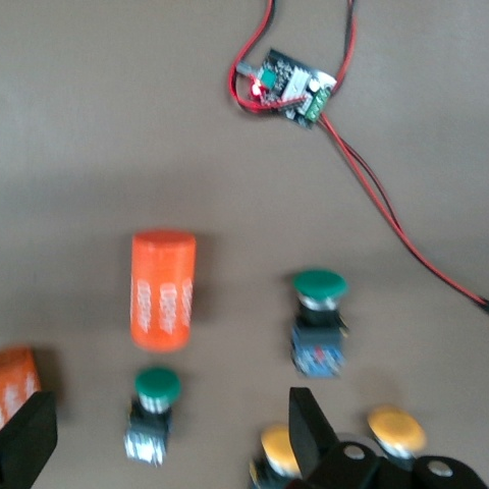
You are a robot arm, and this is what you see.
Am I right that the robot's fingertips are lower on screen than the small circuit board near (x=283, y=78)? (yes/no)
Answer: yes
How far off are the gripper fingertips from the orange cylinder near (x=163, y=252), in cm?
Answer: roughly 12.4 centimeters
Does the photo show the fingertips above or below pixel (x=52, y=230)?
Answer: below
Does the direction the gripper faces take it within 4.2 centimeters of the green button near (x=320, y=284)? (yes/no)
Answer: no
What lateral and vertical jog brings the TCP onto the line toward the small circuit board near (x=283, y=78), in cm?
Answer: right: 6.6 centimeters and up: 16.7 centimeters
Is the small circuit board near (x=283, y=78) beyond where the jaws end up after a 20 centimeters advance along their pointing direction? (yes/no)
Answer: no
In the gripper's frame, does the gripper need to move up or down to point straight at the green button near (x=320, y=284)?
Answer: up
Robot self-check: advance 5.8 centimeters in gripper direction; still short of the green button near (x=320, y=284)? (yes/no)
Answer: yes
